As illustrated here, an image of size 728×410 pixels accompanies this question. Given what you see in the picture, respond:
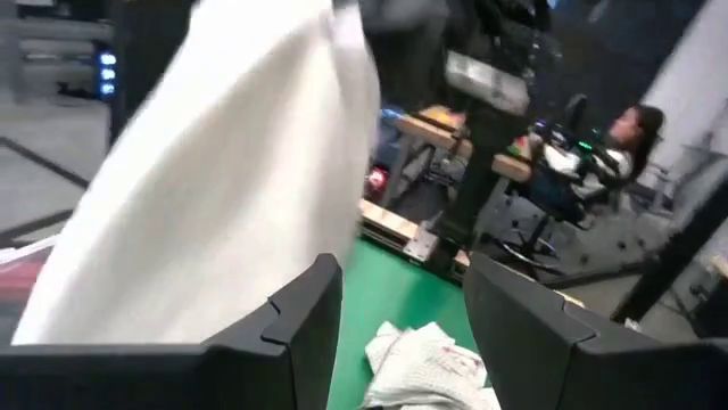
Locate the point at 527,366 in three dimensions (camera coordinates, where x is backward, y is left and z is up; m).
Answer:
(-0.070, -0.031, -0.030)

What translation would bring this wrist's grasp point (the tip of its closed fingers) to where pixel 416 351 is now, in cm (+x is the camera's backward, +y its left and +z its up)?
(-41.1, -6.0, -18.3)

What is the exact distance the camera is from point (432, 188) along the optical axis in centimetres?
300.2

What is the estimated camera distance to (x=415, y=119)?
222.8 cm

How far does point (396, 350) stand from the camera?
533mm

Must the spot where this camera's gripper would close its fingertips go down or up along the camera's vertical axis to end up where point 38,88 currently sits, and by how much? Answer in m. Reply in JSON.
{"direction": "up", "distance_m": 0.947}

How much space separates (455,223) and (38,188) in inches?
88.48

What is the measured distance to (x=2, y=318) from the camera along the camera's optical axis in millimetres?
361

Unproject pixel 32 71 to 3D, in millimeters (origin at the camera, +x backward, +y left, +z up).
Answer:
(-2747, 2524, 1035)

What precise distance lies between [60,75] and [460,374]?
3710 mm

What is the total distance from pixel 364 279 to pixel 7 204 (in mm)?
2023

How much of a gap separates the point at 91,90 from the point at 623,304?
379.4 cm

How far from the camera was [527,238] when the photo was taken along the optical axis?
3.05 metres

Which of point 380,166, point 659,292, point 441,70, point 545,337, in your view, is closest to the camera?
point 545,337

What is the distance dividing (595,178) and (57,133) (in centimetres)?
339.7

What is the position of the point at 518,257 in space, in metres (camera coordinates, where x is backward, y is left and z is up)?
(-2.806, -1.149, -0.376)

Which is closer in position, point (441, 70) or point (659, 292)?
point (441, 70)

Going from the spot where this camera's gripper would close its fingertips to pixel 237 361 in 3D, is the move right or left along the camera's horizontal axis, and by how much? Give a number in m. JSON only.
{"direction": "left", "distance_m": 0.024}

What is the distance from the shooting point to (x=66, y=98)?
9.491ft

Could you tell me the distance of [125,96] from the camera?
179.6 centimetres

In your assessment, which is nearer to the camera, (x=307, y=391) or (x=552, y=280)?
(x=307, y=391)

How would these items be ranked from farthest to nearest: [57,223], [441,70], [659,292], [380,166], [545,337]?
[380,166], [57,223], [659,292], [441,70], [545,337]

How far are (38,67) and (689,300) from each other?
212.98 inches

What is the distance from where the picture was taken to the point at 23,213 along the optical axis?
1.75m

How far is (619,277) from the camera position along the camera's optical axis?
67.8 cm

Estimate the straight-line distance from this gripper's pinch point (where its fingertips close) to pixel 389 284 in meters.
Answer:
0.66

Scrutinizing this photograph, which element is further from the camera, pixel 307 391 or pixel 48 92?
pixel 48 92
